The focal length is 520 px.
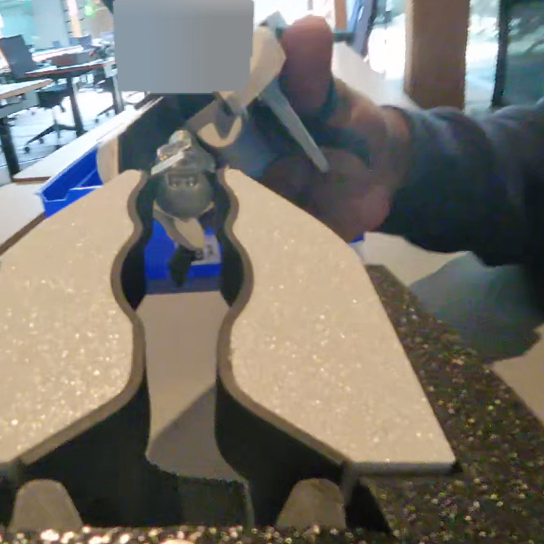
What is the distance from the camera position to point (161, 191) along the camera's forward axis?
0.131 m

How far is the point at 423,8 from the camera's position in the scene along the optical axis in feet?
5.691

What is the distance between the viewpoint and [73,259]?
0.090 m

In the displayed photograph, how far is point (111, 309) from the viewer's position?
0.268 feet

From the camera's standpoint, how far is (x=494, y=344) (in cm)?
38.3

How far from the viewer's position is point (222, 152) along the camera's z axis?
0.215 metres

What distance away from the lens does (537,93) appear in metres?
1.676

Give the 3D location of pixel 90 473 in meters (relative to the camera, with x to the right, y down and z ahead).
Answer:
(-0.025, 0.027, 0.070)

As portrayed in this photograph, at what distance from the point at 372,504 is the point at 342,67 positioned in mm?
1909

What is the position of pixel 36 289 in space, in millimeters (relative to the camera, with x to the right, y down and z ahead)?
(-40, 3, 83)

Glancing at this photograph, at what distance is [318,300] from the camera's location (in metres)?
0.089

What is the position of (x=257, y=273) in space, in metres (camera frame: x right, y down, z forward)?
(-0.003, 0.000, 0.093)

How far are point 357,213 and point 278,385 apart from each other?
0.241 metres

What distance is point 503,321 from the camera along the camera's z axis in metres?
0.409
